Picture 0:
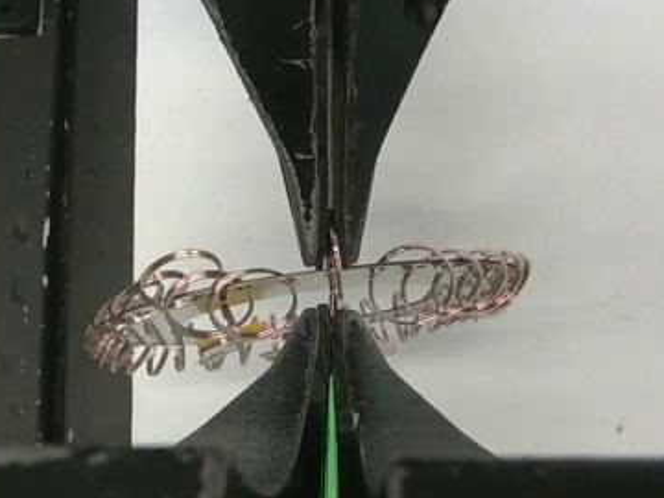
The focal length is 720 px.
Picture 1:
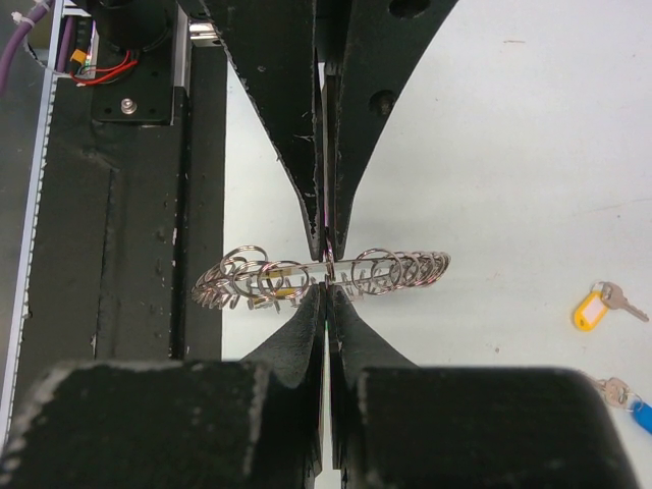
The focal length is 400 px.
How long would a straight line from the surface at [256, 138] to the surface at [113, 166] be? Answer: approx. 0.133 meters
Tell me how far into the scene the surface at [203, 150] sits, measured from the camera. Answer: approx. 0.387 meters
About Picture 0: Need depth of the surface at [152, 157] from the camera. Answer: approx. 0.380 meters
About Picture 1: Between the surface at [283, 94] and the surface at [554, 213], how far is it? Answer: approx. 0.381 meters
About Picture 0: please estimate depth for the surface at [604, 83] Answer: approx. 0.418 meters
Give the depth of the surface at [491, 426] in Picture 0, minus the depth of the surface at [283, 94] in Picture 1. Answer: 0.263 meters
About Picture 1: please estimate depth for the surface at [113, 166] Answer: approx. 0.364 meters
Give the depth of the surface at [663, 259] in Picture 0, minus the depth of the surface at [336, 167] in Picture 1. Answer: 0.268 meters
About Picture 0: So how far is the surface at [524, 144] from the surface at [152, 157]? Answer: approx. 0.205 meters
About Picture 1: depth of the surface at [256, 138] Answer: approx. 0.387 meters
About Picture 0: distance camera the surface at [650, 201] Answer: approx. 0.405 meters
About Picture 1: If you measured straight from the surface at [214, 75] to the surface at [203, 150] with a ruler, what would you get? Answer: approx. 0.080 meters
